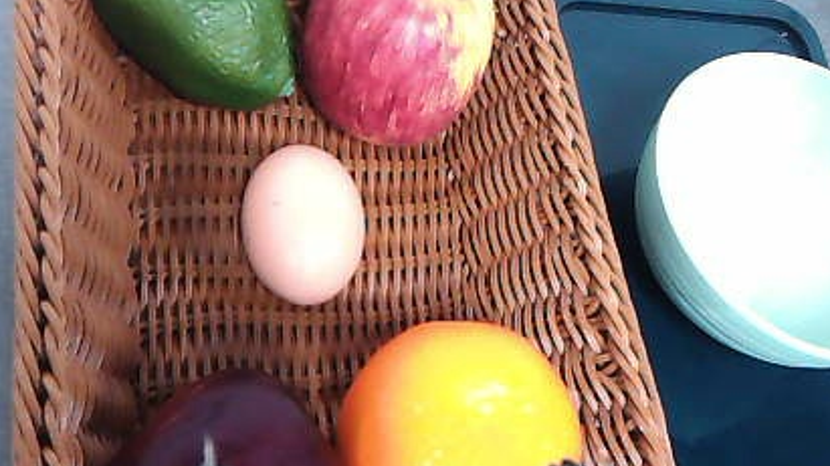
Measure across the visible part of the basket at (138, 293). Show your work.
True size ≈ 19.8 cm
Edge pixels: (15, 218), (593, 169)
Size in the image = √((593 - 15)² + (218 - 169)²) = 580 px
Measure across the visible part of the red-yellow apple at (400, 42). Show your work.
True size ≈ 6.6 cm
Edge pixels: (311, 2), (477, 76)
Size in the image = √((477 - 311)² + (76 - 2)²) = 182 px
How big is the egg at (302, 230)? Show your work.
True size ≈ 5.7 cm
Edge pixels: (302, 146), (302, 303)
Size in the image = 303 - 146 = 157 px
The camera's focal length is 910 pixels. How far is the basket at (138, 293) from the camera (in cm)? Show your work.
Distance = focal length · true size / size in the image = 910 · 19.8 / 580 = 31.1 cm
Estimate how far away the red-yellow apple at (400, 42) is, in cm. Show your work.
Distance = focal length · true size / size in the image = 910 · 6.6 / 182 = 33.0 cm
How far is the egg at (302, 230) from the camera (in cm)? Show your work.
Distance = focal length · true size / size in the image = 910 · 5.7 / 157 = 33.0 cm
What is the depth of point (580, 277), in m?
0.328
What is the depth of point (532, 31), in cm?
36.1
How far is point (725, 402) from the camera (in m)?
0.390
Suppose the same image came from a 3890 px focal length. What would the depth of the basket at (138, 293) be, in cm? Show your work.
Distance = focal length · true size / size in the image = 3890 · 19.8 / 580 = 132.8 cm
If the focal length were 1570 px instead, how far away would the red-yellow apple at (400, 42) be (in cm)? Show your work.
Distance = focal length · true size / size in the image = 1570 · 6.6 / 182 = 56.9 cm
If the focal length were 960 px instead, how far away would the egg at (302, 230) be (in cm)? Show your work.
Distance = focal length · true size / size in the image = 960 · 5.7 / 157 = 34.9 cm
